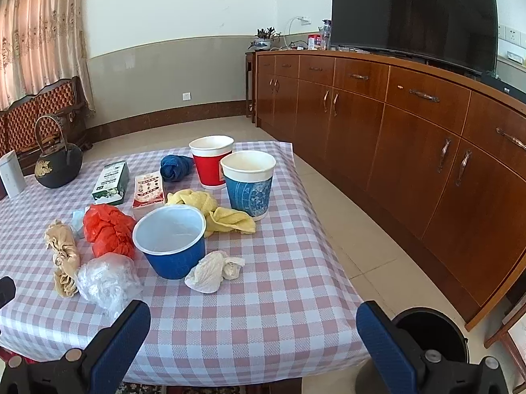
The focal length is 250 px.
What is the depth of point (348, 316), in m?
0.23
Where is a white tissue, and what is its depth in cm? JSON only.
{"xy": [215, 266], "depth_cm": 23.9}
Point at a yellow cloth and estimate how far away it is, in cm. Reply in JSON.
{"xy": [220, 219], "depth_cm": 31.9}
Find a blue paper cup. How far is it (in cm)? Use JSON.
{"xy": [245, 192], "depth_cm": 31.2}
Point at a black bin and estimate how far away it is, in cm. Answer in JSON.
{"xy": [433, 331], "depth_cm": 44.4}
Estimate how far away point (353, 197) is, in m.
1.20
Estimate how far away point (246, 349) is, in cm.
20.7
